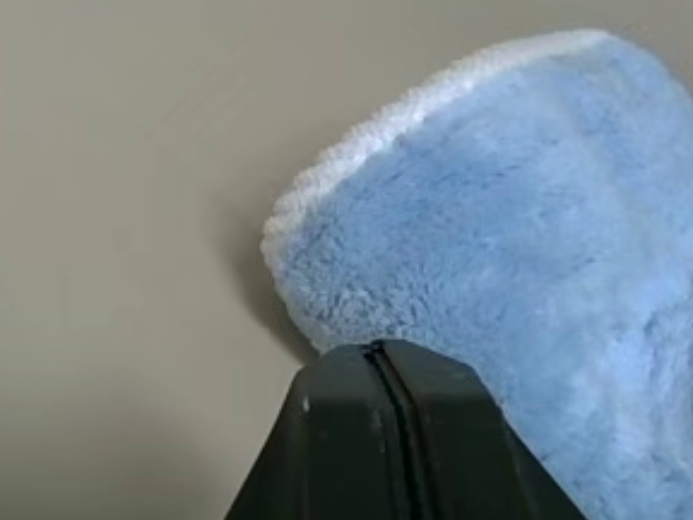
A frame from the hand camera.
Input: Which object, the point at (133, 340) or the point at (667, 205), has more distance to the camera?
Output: the point at (667, 205)
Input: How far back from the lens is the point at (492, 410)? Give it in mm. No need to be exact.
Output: approximately 77 millimetres
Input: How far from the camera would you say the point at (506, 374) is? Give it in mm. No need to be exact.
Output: approximately 160 millimetres
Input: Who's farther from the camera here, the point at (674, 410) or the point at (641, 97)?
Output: the point at (641, 97)
